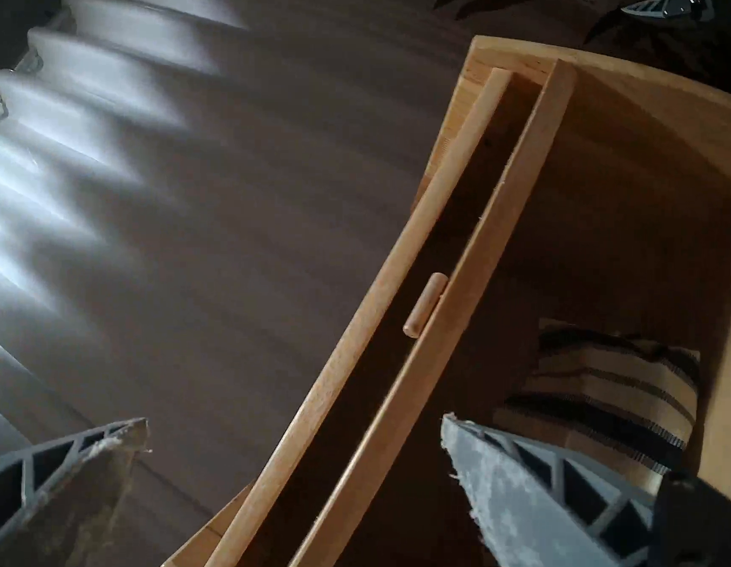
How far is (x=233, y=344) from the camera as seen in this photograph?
1.049 metres

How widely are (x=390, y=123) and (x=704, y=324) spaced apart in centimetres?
107.9

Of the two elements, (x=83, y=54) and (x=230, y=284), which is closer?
(x=230, y=284)

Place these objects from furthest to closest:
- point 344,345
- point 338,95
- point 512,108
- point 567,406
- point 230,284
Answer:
point 338,95 → point 230,284 → point 512,108 → point 567,406 → point 344,345

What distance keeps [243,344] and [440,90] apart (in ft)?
3.067

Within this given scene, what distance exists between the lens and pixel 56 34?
1300 mm

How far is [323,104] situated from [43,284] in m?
1.013

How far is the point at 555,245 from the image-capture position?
0.450 metres

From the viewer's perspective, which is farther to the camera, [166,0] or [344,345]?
[166,0]

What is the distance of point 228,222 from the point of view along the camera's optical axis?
3.812ft

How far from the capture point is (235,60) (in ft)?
4.278

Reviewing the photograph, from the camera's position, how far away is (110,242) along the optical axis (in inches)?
44.67

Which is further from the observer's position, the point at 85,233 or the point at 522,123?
the point at 85,233

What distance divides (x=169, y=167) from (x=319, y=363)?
29.77 inches

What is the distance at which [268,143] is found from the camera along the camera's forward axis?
121.0 cm

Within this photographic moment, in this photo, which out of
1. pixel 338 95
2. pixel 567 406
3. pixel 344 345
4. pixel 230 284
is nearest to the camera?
pixel 344 345

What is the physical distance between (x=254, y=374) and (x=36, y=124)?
48.81 inches

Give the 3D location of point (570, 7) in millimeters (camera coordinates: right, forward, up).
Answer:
(688, 1289, 902)

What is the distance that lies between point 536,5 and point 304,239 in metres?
1.118

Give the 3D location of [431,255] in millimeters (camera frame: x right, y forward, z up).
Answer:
(41, 259, 18)

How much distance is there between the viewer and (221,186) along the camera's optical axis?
3.837ft

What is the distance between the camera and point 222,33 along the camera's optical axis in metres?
1.319

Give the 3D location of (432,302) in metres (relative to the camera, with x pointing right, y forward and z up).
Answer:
(0.036, 0.219, -0.010)
